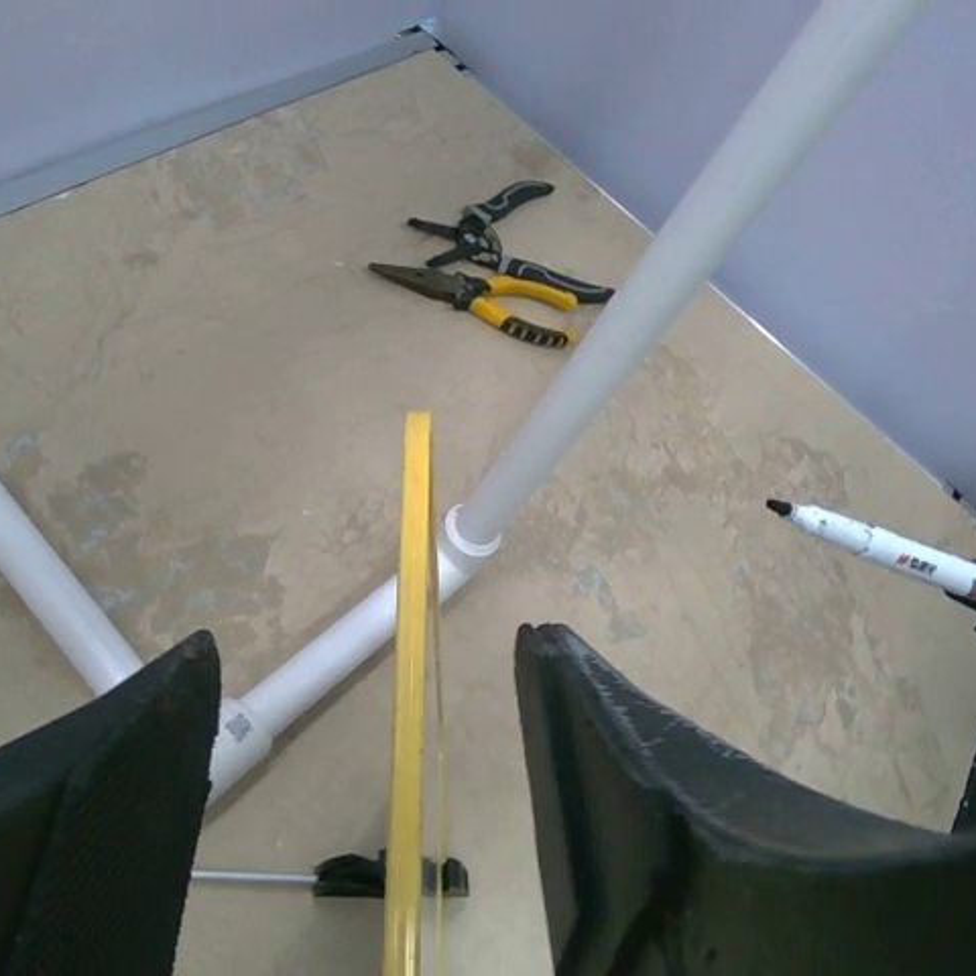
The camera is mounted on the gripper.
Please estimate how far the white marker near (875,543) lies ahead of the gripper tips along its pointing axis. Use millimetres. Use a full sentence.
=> Along where the gripper points, the separation between its tips and the white marker near (875,543) is 67 millimetres.
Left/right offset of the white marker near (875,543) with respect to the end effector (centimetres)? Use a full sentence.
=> With respect to the gripper tips, the lateral displacement of the white marker near (875,543) is 13.0 centimetres right.
